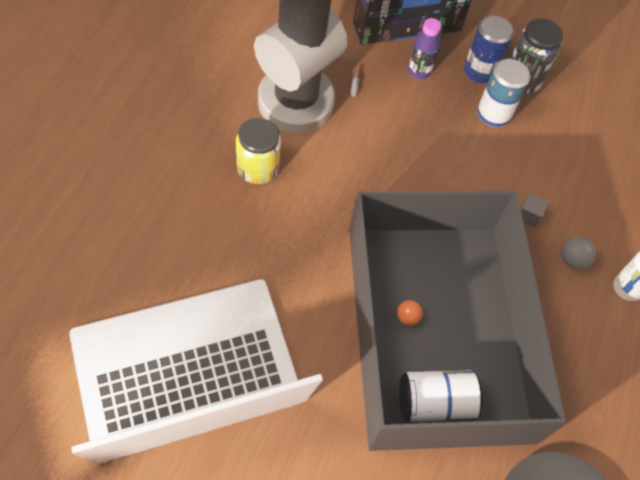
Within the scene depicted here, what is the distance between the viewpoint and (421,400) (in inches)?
44.49

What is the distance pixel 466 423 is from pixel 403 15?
0.813m

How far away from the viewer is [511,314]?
128.2 centimetres

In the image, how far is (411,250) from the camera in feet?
4.367

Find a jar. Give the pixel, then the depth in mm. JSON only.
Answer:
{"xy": [258, 150], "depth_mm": 1286}

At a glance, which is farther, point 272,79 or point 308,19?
point 272,79

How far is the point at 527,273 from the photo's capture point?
3.962 feet

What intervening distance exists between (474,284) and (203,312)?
450mm

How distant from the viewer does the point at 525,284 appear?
3.991 feet

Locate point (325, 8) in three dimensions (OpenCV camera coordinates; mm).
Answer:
(9, -360, 1216)

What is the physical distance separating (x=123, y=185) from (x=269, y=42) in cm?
35.1

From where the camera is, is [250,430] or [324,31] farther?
[324,31]

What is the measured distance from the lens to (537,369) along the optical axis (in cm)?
117.1

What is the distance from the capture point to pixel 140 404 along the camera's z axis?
1155mm

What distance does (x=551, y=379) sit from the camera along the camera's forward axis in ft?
3.670

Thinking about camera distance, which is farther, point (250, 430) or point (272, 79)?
point (272, 79)

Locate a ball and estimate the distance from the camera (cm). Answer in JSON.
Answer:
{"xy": [578, 252], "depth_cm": 130.0}

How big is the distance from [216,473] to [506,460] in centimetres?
43.1

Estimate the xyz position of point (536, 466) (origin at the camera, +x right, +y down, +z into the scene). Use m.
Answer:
(0.320, 0.335, 1.157)
